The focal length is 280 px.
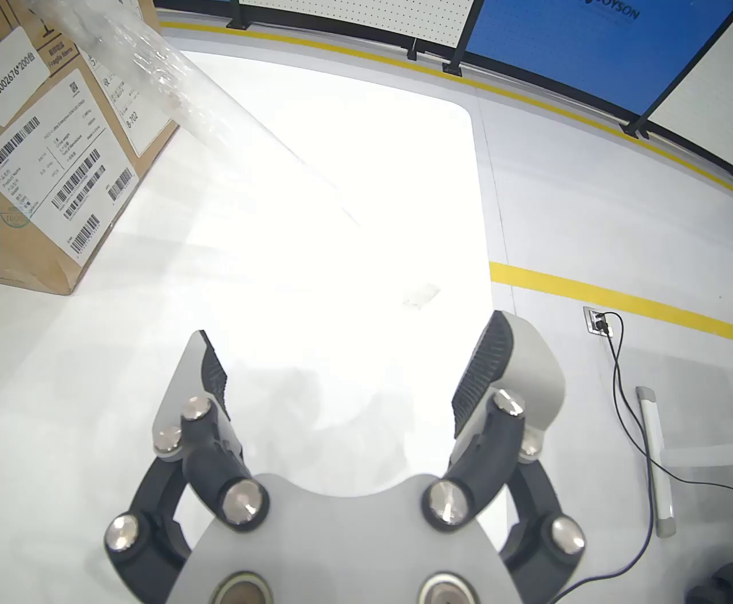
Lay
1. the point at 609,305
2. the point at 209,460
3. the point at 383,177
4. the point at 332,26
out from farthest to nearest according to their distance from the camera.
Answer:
the point at 332,26
the point at 609,305
the point at 383,177
the point at 209,460

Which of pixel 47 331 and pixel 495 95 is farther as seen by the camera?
pixel 495 95

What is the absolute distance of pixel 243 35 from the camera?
1.551 meters

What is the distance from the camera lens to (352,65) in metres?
1.571

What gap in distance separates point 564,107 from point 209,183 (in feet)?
8.248

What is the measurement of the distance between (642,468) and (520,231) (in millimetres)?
932

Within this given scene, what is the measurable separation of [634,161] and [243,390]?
257.6 centimetres

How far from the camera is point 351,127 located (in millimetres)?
313

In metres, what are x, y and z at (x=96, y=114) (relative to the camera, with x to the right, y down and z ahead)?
(-0.191, -0.144, 0.186)

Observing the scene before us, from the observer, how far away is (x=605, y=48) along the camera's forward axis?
1429 mm

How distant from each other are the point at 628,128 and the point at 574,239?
1439 mm

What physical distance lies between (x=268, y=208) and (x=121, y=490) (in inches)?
8.84

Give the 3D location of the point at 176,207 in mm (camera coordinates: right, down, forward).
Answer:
(-158, -88, 238)

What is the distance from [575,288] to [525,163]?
2.491ft

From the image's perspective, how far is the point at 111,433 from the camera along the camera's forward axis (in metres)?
0.166

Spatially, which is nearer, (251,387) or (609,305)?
(251,387)

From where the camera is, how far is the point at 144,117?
23.2cm

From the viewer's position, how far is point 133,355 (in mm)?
186

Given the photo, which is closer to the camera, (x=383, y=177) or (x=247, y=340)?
(x=247, y=340)

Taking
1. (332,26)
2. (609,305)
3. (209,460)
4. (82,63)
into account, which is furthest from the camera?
(332,26)

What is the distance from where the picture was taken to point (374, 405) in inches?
7.62

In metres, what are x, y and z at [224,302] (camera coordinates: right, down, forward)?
(-0.100, -0.003, 0.210)

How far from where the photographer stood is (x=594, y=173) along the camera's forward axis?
58.36 inches
